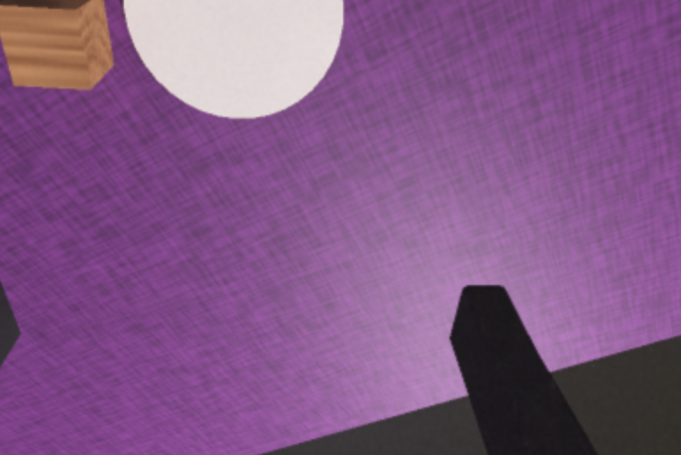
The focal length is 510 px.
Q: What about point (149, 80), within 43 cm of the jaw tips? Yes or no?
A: Yes
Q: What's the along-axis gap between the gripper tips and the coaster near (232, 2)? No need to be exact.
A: 17 cm
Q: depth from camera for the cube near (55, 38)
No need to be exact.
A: 21 cm
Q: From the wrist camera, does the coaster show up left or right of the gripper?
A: Left
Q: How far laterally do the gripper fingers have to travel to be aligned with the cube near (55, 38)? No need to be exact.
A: Left 9 cm
